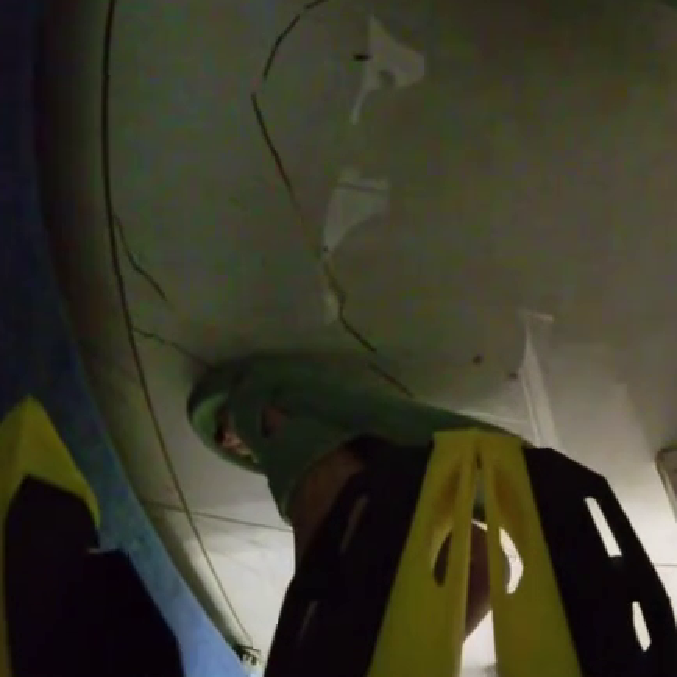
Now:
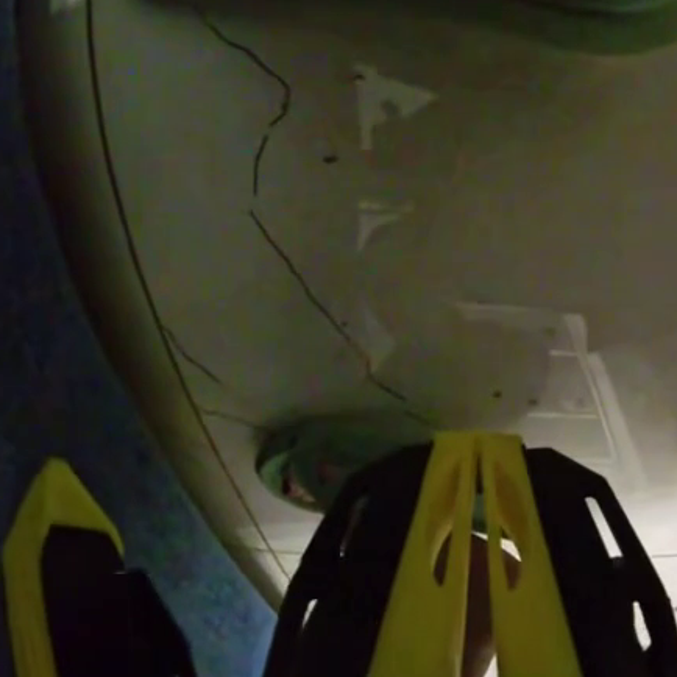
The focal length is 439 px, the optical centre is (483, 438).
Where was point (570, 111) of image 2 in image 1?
[624, 74]
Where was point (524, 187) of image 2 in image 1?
[560, 138]
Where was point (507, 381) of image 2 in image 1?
[489, 347]
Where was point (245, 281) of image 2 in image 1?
[224, 180]
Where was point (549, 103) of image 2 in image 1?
[607, 61]
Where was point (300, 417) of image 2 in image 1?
[249, 353]
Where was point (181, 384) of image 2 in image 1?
[121, 295]
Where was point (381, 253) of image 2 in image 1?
[387, 175]
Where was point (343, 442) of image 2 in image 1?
[294, 389]
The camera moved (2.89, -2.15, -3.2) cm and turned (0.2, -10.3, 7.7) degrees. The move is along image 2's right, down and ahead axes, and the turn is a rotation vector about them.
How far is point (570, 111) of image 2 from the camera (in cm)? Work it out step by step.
In image 1: (624, 74)
Lens distortion: too large to triangulate
Estimated depth ≈ 18.3 cm
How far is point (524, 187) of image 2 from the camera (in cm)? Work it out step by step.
In image 1: (560, 138)
Lens distortion: too large to triangulate
Estimated depth ≈ 21.3 cm
